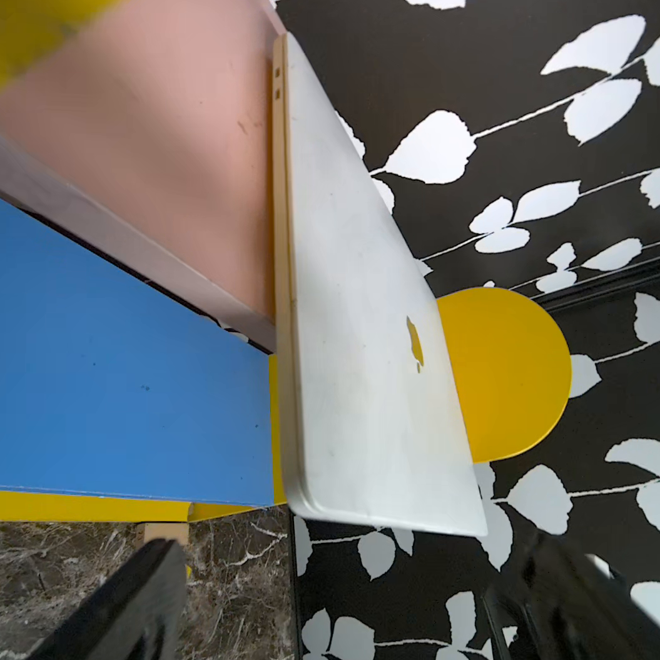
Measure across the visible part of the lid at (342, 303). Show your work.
Actual size ≈ 20.9 cm
Edges: (286, 34), (389, 527)
Size in pixels = √((389 − 286)² + (527 − 34)²) = 504 px
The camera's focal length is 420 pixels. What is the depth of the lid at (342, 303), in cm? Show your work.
Depth = focal length × actual size ÷ size in pixels = 420 × 20.9 ÷ 504 = 17.4 cm
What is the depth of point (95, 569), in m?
0.46
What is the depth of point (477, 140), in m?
0.48
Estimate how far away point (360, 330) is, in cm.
18.1
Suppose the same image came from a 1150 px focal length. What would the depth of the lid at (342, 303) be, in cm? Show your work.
Depth = focal length × actual size ÷ size in pixels = 1150 × 20.9 ÷ 504 = 47.7 cm
